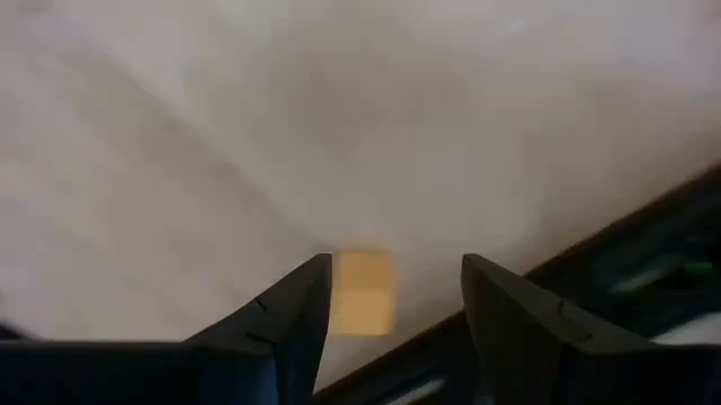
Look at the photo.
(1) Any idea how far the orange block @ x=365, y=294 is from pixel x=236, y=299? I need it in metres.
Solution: 0.087 metres
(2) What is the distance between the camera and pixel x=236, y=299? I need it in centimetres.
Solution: 21.4 centimetres
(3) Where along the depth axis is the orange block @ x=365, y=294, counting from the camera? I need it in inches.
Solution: 6.8 inches
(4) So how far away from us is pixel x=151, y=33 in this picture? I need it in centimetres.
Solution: 14.4 centimetres
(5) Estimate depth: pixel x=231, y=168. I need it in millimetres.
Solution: 173 millimetres
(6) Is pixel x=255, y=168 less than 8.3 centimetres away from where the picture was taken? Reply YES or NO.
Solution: NO
